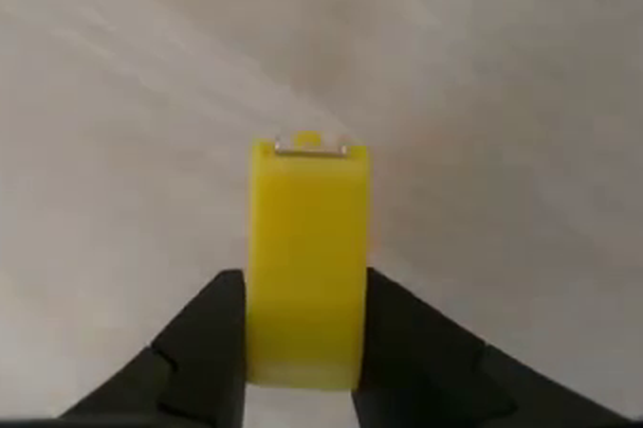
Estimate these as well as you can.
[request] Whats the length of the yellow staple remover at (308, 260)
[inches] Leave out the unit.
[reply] 1.5
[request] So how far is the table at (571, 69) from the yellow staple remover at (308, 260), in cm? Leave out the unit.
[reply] 5.9
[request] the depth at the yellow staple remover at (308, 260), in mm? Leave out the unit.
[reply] 89
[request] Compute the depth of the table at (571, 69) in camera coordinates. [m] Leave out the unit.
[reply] 0.105
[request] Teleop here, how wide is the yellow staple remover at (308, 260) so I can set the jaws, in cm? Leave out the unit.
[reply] 1.7
